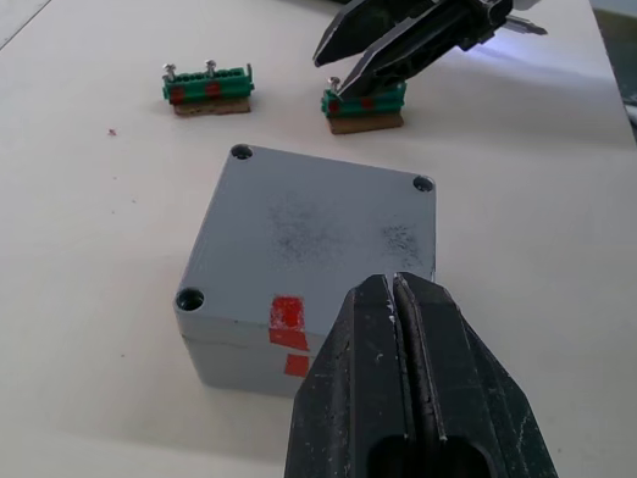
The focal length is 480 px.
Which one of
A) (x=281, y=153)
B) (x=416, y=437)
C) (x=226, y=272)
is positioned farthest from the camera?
(x=281, y=153)

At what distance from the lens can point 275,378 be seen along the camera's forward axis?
15.8cm

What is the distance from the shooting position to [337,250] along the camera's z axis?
14.7 cm

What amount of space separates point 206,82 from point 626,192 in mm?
235

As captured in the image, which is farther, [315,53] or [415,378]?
[315,53]

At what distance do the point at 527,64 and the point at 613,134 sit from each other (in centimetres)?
7.5

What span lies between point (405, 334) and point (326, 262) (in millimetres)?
71

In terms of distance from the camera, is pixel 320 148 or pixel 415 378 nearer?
pixel 415 378

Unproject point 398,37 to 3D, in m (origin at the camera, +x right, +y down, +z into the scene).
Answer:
(0.040, -0.100, 0.237)

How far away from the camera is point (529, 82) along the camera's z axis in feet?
0.998

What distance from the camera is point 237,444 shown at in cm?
16.0

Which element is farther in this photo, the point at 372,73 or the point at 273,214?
the point at 372,73

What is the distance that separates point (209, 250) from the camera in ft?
0.473

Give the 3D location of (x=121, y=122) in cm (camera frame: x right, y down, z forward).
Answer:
(-10.1, -6.0, 25.3)

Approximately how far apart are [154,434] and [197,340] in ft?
0.140

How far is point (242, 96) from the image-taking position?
0.871ft

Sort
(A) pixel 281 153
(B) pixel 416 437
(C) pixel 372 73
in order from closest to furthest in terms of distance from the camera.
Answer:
(B) pixel 416 437 < (A) pixel 281 153 < (C) pixel 372 73

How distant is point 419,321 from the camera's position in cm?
7.3

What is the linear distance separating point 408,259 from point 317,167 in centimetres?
4.7

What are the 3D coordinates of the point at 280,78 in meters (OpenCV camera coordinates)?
(-0.022, -0.093, 0.283)

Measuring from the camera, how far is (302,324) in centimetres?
13.0

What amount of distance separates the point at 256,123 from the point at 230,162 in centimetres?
10.0

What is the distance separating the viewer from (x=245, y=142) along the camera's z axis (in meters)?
0.253
